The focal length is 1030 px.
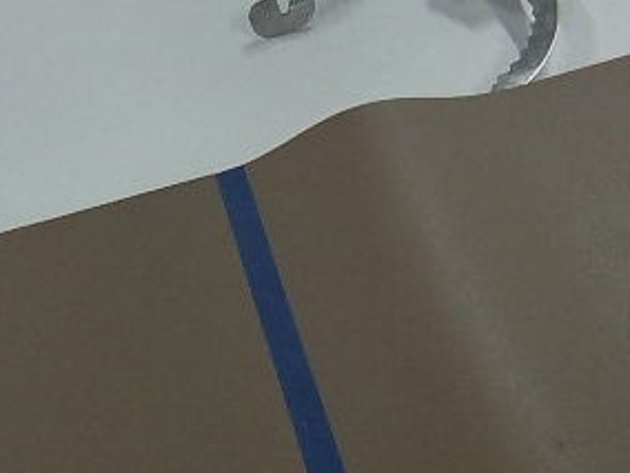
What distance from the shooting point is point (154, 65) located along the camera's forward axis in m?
0.556

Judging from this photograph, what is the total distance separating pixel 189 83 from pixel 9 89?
0.318ft

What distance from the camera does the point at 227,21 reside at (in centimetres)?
57.3

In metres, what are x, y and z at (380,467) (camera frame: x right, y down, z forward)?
(0.018, 0.063, 0.278)

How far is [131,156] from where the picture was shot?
516mm

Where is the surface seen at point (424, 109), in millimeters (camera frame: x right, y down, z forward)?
(37, -43, 359)

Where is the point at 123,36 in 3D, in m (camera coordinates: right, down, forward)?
(-0.104, -0.107, 0.574)

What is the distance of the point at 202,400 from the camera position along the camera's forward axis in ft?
0.979

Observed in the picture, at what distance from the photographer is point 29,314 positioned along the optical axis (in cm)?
32.6

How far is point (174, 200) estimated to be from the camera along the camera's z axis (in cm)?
34.9

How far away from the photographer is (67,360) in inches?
12.32

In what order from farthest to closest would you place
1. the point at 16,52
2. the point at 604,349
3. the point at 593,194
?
the point at 16,52, the point at 593,194, the point at 604,349

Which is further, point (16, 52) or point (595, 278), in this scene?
point (16, 52)

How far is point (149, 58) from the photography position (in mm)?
560

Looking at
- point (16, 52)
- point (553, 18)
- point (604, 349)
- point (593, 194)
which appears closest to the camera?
point (604, 349)

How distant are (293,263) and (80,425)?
0.082m

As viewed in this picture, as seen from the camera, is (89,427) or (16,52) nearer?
(89,427)

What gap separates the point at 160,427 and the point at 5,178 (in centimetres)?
25.9

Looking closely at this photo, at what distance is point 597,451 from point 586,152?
0.361 feet

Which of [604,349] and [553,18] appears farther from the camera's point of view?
[553,18]

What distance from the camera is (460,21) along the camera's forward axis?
0.552 metres

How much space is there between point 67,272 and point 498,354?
5.52 inches

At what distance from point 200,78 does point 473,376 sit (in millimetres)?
298
